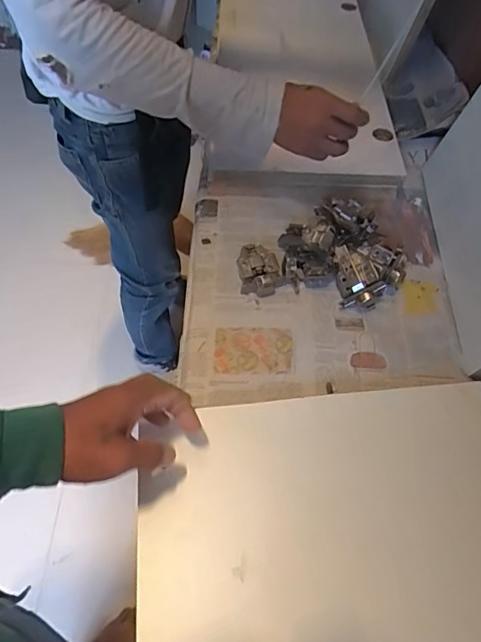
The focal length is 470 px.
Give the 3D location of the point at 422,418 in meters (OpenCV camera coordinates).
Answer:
(0.210, 0.112, 0.542)

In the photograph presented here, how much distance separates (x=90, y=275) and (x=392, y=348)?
1.317 m

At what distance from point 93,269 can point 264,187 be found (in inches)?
42.78

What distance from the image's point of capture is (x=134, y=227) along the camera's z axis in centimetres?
87.3

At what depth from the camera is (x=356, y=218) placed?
2.098 ft

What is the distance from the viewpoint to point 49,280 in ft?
5.683

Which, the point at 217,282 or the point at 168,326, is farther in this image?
the point at 168,326

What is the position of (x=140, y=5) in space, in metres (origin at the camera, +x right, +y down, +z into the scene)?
(-0.131, -0.414, 0.617)

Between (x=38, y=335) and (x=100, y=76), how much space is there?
1476 mm

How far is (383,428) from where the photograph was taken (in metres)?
0.544

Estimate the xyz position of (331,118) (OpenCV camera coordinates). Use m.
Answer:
(0.112, -0.249, 0.580)

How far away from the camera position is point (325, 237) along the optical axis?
61.4 cm

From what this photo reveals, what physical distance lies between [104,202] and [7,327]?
1186 mm

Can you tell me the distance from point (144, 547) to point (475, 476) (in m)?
0.367

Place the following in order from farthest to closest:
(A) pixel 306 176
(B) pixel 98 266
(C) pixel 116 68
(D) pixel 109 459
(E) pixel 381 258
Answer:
(B) pixel 98 266
(A) pixel 306 176
(E) pixel 381 258
(C) pixel 116 68
(D) pixel 109 459

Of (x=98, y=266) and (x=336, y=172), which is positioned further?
(x=98, y=266)

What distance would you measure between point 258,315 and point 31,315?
1.456 metres

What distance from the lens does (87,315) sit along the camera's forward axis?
180.2cm

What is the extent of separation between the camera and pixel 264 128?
620 mm

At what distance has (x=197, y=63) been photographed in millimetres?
560

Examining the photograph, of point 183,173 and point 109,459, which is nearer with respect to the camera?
point 109,459

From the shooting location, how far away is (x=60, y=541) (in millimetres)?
1133

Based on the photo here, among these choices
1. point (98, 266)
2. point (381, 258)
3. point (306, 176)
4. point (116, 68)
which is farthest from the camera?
point (98, 266)
